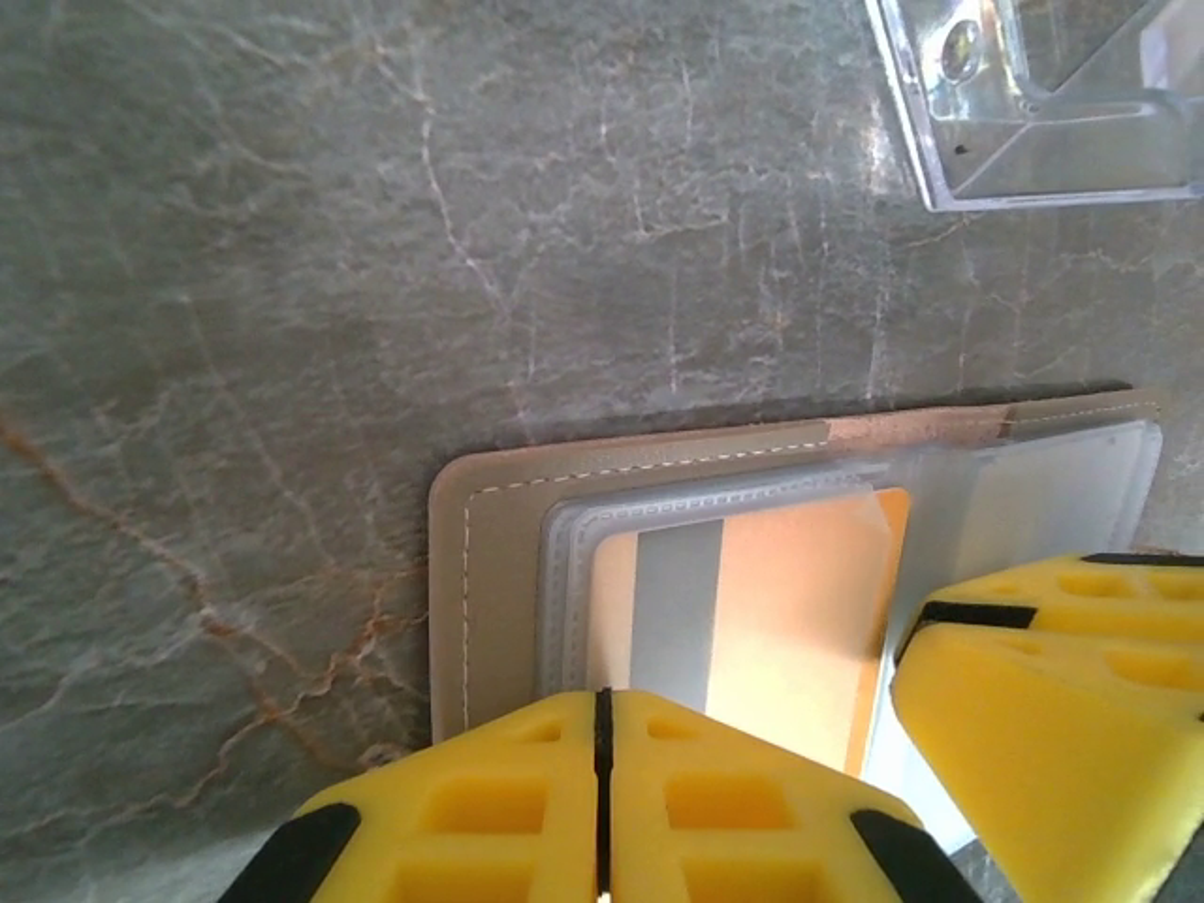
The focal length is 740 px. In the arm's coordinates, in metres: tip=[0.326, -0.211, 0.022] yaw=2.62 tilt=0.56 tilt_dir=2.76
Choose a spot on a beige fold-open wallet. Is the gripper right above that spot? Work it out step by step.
Beige fold-open wallet: pixel (490, 565)
Spot straight below the gripper: (581, 703)
Error right in the image ≈ -0.010 m
Error up in the image ≈ 0.023 m
Image right, in the arm's axes = (cos(yaw), sin(yaw)) = (cos(2.62), sin(2.62)) = (-0.867, 0.498)
Image up, in the arm's axes = (-sin(yaw), cos(yaw)) = (-0.498, -0.867)
Move = error right × image right + error up × image up = -0.010 × (-0.867, 0.498) + 0.023 × (-0.498, -0.867) = (-0.003, -0.025) m
Goal = tip + move = (0.326, -0.211) + (-0.003, -0.025) = (0.323, -0.236) m
Length of the move = √((-0.003)² + (-0.025)²) = 0.025 m
Lined up (within 0.02 m)? 0.025 ≥ 0.02, so no
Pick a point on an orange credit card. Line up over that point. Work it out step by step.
Orange credit card: pixel (791, 602)
Spot straight below the gripper: (581, 703)
Error right in the image ≈ 0.036 m
Error up in the image ≈ 0.004 m
Image right, in the arm's axes = (cos(yaw), sin(yaw)) = (cos(2.62), sin(2.62)) = (-0.867, 0.498)
Image up, in the arm's axes = (-sin(yaw), cos(yaw)) = (-0.498, -0.867)
Move = error right × image right + error up × image up = 0.036 × (-0.867, 0.498) + 0.004 × (-0.498, -0.867) = (-0.033, 0.014) m
Goal = tip + move = (0.326, -0.211) + (-0.033, 0.014) = (0.293, -0.197) m
Length of the move = √((-0.033)² + 0.014²) = 0.036 m
Lined up already (within 0.02 m)? 0.036 ≥ 0.02, so no
